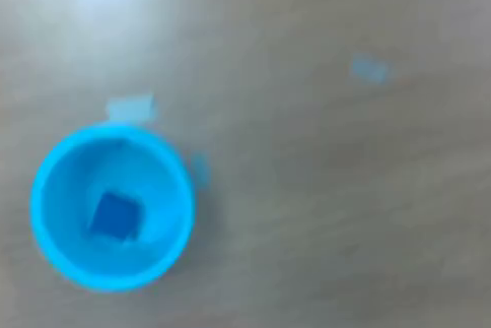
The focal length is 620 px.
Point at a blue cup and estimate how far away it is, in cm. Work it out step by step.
Location: (112, 199)
Endpoints: (112, 124), (112, 290)
Apparent size = 290 − 124 = 166 px
Actual size ≈ 10.2 cm
Depth = focal length × actual size ÷ apparent size = 620 × 10.2 ÷ 166 = 38.1 cm
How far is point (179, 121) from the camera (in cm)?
42.8
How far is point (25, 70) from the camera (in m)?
0.427
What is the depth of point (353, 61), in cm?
40.9
